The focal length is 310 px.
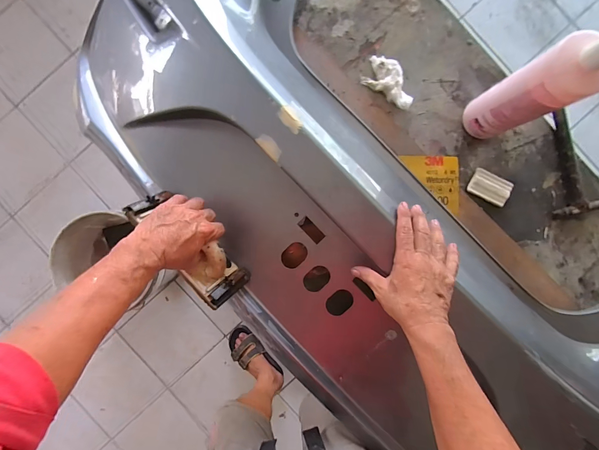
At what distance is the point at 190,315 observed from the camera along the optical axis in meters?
1.184

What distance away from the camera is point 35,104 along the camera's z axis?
3.897ft

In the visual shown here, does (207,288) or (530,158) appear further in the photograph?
(530,158)

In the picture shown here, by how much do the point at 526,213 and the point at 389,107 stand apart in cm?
32.9

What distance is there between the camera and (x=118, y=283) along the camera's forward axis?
35.6 centimetres

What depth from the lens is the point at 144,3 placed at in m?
0.617

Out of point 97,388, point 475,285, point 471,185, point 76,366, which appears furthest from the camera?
point 97,388

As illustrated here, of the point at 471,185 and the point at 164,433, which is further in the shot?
the point at 164,433

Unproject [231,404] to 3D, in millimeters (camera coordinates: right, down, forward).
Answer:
(-154, 406, 701)

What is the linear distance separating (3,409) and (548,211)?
31.62 inches

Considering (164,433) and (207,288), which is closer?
(207,288)

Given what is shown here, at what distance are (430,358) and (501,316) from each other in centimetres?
21.2

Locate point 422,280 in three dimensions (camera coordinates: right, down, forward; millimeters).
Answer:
(161, 73, 406)

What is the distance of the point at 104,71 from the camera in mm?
685

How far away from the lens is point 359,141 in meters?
0.534

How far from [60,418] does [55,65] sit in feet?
4.339

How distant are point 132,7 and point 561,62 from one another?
0.729 m

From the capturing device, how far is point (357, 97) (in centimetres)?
59.2

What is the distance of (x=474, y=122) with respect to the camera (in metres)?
0.557

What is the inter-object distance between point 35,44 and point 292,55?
4.086ft

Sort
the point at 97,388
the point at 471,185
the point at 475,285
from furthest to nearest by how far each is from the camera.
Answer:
the point at 97,388 → the point at 471,185 → the point at 475,285

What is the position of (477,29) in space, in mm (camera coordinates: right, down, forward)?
(676, -739, 1175)

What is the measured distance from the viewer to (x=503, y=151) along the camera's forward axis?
1.966ft
